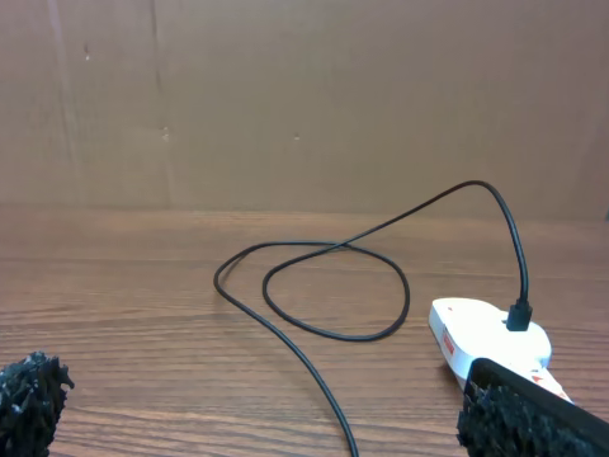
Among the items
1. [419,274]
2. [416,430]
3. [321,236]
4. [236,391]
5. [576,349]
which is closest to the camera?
[416,430]

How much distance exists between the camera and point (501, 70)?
56.1 cm

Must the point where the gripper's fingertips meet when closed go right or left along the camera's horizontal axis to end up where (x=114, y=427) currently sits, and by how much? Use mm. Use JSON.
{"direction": "left", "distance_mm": 126}

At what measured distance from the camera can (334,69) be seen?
0.553 m

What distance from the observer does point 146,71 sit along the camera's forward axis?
544 millimetres

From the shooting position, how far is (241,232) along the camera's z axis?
1.847 ft

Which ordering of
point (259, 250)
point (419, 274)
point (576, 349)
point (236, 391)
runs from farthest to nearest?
point (259, 250) > point (419, 274) > point (576, 349) > point (236, 391)

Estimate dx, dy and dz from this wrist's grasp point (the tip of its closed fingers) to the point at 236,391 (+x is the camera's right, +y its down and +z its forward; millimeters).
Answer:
(-44, 93, 223)

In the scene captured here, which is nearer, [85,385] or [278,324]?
[85,385]

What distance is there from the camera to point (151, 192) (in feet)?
2.020

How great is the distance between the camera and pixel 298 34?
1.751 feet

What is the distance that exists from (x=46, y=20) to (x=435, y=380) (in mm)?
623

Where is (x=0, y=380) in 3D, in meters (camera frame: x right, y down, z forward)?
(-0.056, 0.028, 0.071)

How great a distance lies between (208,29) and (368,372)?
17.95 inches

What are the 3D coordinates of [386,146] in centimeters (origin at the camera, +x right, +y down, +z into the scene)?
(11.5, -11.7, 59.9)

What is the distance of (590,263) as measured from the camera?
0.531 metres

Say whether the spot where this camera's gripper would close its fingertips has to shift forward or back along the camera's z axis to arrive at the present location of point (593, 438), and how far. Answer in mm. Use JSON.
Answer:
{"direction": "back", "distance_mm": 30}

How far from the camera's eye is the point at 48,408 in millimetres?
84

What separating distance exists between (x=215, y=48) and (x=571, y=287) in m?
0.514

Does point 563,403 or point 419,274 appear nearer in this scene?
point 563,403

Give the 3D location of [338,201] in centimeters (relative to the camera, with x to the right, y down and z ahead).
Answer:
(4.9, -4.1, 63.1)

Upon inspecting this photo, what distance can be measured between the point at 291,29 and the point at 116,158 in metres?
0.311

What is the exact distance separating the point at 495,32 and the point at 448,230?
260 millimetres

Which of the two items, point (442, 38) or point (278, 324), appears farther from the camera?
point (442, 38)

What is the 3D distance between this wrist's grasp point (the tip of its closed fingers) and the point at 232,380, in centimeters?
25.2

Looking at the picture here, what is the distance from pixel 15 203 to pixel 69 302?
33.0 cm

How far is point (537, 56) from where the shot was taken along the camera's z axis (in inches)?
21.85
